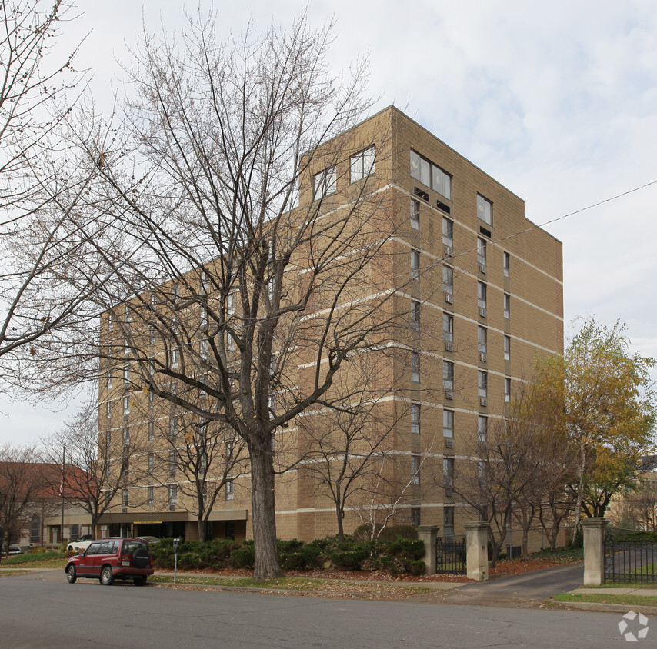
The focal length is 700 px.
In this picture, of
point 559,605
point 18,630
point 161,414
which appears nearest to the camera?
point 18,630

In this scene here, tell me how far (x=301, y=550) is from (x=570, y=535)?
27012 millimetres

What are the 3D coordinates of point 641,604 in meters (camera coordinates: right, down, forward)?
(6.04, 5.40, 13.46)

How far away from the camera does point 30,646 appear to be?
34.2 ft

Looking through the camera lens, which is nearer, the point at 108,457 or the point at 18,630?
the point at 18,630

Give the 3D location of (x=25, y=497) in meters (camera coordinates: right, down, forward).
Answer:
(-25.37, 14.44, 58.22)

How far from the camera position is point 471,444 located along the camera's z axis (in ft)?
121

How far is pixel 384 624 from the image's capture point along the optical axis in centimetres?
1162

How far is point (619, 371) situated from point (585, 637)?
2552 centimetres

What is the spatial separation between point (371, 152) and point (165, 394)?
10.4m

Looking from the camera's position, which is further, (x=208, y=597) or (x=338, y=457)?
(x=338, y=457)

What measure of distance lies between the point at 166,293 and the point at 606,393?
77.0ft

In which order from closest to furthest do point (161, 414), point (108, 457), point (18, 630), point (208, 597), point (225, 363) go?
point (18, 630), point (208, 597), point (225, 363), point (161, 414), point (108, 457)

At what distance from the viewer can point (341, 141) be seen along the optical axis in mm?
19500

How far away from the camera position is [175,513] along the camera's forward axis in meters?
46.9

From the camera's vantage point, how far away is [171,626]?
1200 centimetres

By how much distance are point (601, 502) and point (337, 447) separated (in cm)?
1863

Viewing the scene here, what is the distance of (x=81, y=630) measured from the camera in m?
11.9

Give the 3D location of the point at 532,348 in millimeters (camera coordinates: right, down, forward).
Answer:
(13920, 1652, 47469)

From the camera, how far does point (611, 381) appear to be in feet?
108

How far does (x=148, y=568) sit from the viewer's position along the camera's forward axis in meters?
23.2

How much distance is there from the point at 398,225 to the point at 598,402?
19.0 m

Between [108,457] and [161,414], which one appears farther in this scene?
[108,457]
